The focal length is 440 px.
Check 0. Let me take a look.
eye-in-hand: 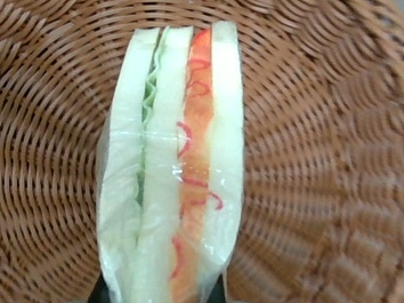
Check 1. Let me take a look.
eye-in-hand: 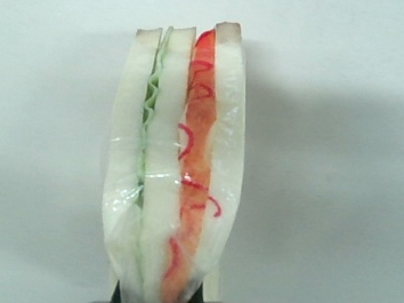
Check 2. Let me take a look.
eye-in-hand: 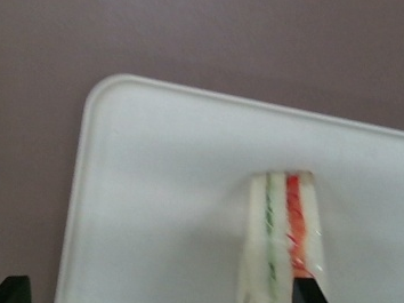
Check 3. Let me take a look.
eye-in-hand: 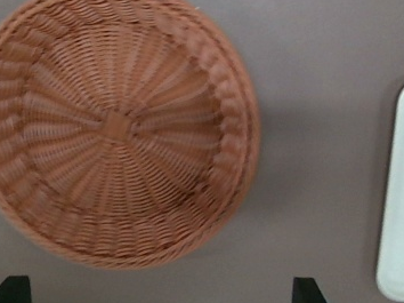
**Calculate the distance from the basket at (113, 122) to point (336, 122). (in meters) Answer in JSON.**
{"answer_m": 0.241}

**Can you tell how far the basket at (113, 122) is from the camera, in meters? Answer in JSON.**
{"answer_m": 0.478}

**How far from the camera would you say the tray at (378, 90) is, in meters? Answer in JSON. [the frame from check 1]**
{"answer_m": 0.236}

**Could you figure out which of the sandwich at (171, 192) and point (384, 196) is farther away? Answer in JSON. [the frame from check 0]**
{"answer": "point (384, 196)"}

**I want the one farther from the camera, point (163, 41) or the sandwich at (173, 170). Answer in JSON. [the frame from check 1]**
{"answer": "point (163, 41)"}

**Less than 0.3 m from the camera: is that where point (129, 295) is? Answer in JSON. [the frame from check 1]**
{"answer": true}

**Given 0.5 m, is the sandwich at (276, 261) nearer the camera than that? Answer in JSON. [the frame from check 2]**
{"answer": true}

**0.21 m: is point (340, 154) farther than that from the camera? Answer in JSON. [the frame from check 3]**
{"answer": true}

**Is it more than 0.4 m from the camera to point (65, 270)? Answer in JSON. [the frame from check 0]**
{"answer": false}

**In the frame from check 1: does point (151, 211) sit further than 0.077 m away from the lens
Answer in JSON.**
{"answer": true}

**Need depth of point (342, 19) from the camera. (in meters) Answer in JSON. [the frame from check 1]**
{"answer_m": 0.225}

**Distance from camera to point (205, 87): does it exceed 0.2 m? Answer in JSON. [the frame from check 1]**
{"answer": false}

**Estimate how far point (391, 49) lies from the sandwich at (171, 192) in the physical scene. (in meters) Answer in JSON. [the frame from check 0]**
{"answer_m": 0.135}

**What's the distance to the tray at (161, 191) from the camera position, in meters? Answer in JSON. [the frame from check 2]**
{"answer_m": 0.366}

